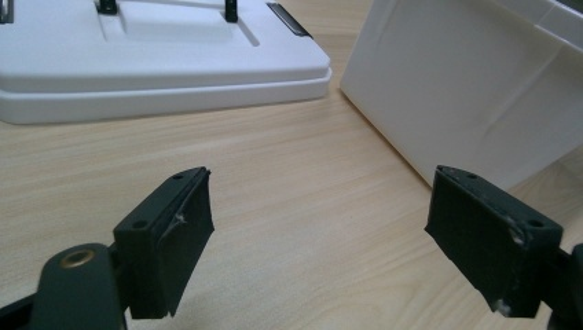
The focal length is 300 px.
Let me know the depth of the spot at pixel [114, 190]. 17.0 centimeters
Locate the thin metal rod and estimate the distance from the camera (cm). not found
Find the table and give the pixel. [275, 206]
